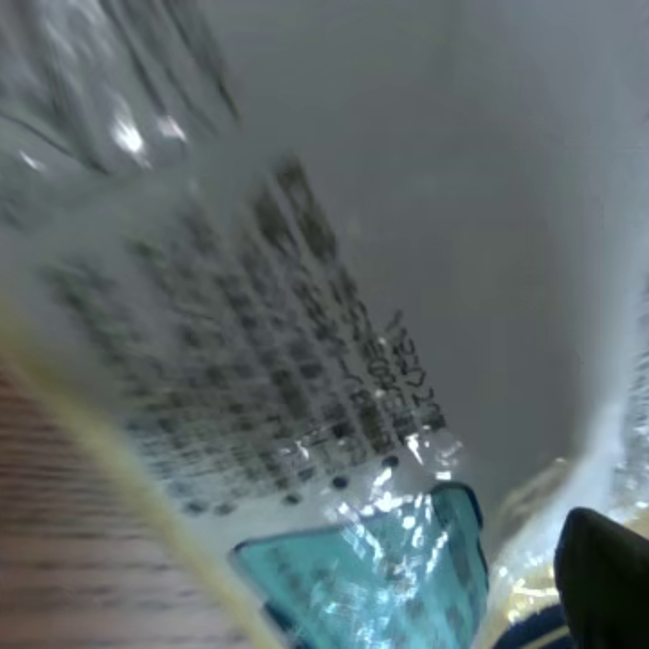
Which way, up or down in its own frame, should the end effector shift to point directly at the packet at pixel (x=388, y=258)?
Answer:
up
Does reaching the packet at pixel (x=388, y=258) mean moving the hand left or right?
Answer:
right
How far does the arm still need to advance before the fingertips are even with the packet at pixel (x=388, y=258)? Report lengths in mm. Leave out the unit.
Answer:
29
